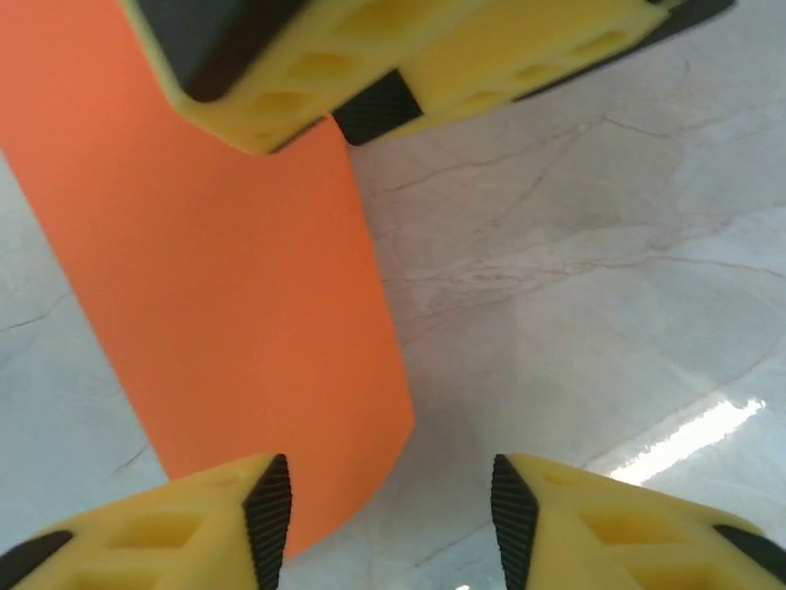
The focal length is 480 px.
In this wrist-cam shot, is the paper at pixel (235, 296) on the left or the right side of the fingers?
Left
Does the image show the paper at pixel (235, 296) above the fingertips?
Yes
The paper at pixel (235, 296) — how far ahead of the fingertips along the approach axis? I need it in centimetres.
4.9 centimetres
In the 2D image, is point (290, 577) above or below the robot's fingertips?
Below
